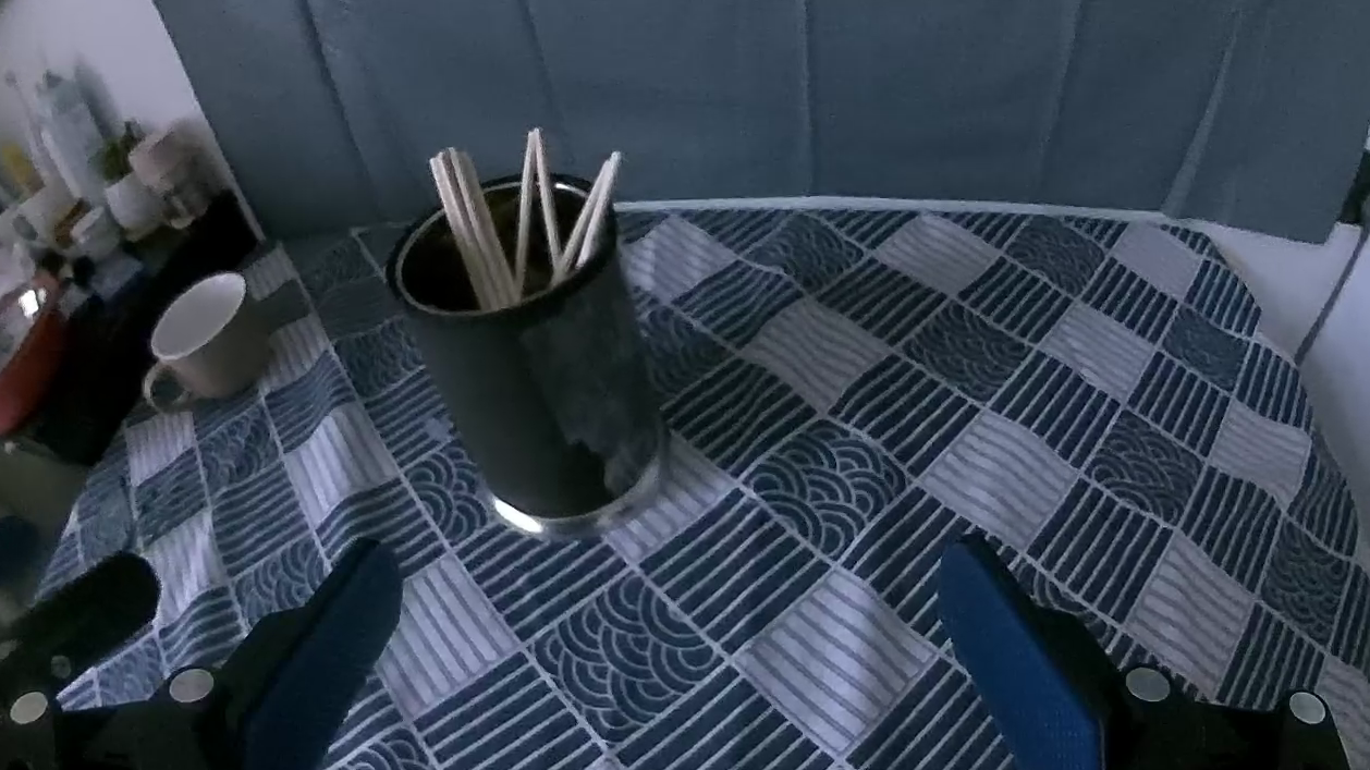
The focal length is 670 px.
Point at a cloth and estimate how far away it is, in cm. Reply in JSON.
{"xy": [689, 765], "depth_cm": 26.9}
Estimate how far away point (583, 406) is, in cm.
30.5
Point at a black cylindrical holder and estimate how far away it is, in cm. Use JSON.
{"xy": [543, 381], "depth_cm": 28.4}
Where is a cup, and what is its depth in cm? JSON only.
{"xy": [199, 352], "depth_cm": 42.9}
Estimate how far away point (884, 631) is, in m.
0.301
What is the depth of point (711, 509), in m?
0.367
